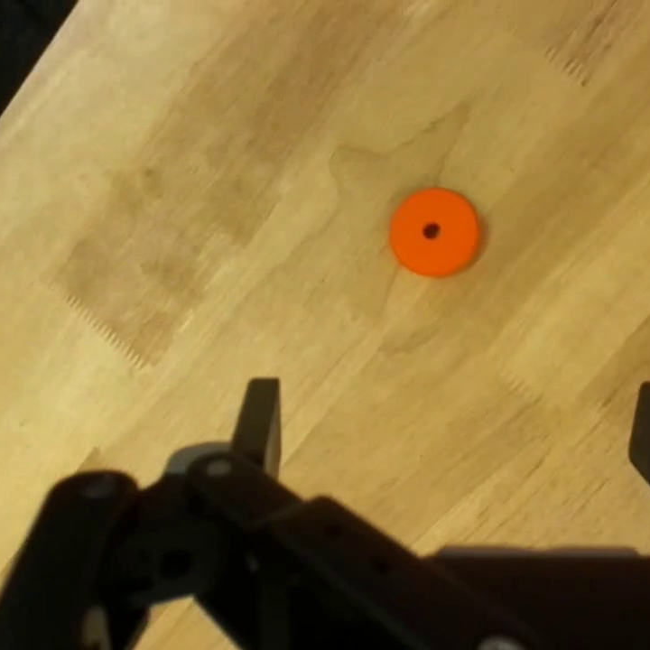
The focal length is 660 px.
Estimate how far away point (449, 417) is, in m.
0.286
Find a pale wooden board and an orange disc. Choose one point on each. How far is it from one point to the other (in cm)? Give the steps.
Pale wooden board: at (151, 263), depth ≈ 32.0 cm
Orange disc: at (435, 233), depth ≈ 28.6 cm
Gap across the image ≈ 13.2 cm
Depth gap = 32.0 - 28.6 = 3.4 cm
Distance = √(gap across the image² + depth gap²) = √(13.2² + 3.4²) = 13.6 cm
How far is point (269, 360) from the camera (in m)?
0.306
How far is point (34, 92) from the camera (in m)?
0.336
